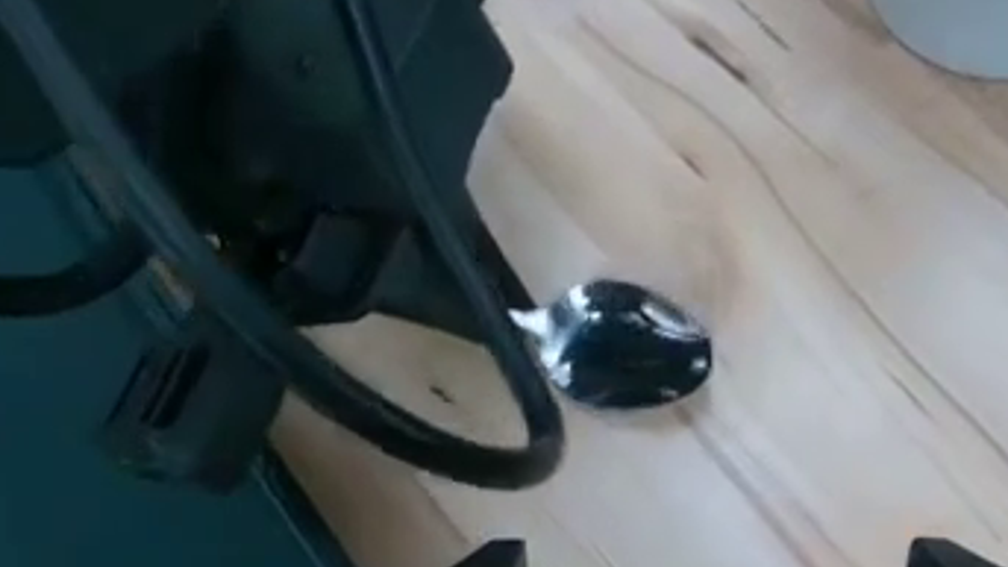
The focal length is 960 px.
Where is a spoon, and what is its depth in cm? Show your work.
Pixel: (621, 342)
Opposite edges: (609, 280), (609, 406)
Apparent size = 406 - 280 = 126 px
Real size ≈ 4.4 cm
Depth = focal length * real size / apparent size = 960 * 4.4 / 126 = 33.5 cm
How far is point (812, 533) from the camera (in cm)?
30.0
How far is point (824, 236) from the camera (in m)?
0.326
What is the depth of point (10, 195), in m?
0.351
